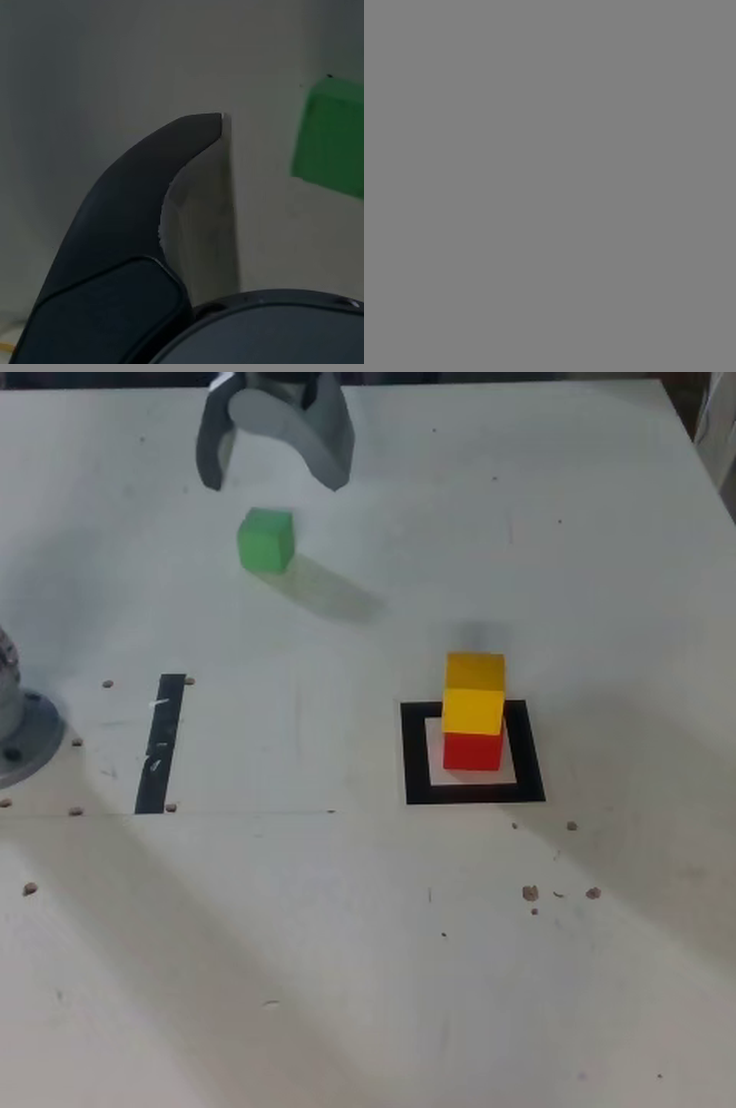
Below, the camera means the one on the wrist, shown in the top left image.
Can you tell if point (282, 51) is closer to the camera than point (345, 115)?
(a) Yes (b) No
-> b
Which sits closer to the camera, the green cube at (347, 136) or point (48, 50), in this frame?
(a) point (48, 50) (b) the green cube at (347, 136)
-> b
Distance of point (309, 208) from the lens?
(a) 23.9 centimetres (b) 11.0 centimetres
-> a
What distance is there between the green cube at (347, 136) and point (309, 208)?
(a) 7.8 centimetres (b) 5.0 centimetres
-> a
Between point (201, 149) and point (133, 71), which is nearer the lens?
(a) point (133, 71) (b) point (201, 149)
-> b
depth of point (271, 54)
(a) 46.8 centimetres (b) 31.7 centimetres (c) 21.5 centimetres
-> c
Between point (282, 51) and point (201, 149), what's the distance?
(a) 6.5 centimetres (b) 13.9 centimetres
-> b
